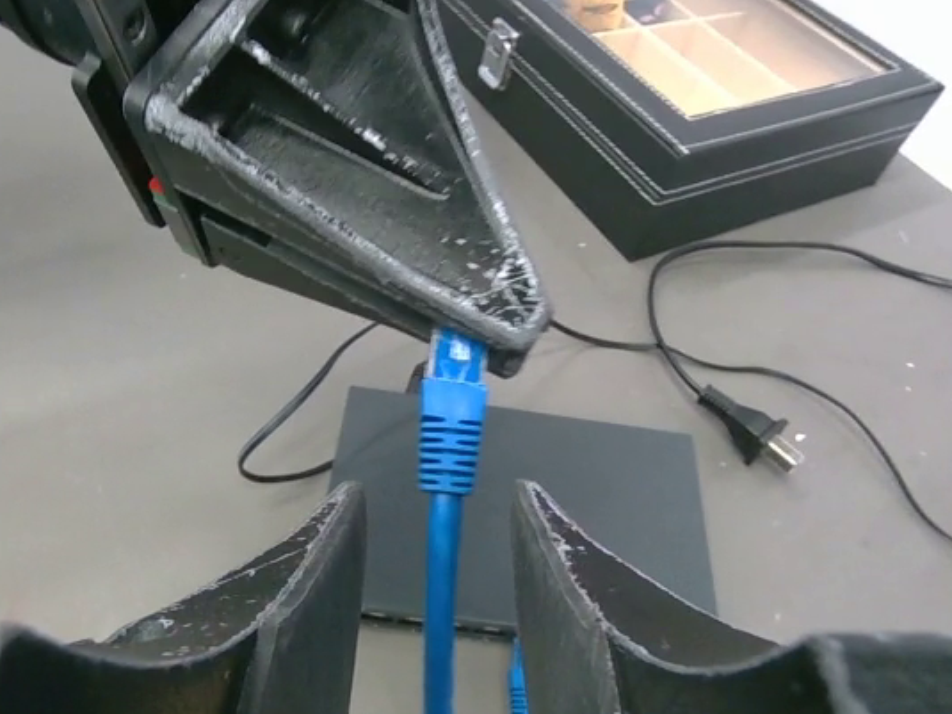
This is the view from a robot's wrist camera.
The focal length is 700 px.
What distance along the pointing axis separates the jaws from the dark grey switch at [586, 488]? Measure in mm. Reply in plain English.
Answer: The approach-axis offset between the TCP and the dark grey switch at [586, 488] is 82 mm.
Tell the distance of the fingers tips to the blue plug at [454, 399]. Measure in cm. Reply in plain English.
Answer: From the end effector fingertips to the blue plug at [454, 399] it is 2.5 cm.
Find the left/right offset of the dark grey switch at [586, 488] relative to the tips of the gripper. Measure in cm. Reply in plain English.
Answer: The left/right gap between the gripper fingers and the dark grey switch at [586, 488] measures 5.9 cm to the right.
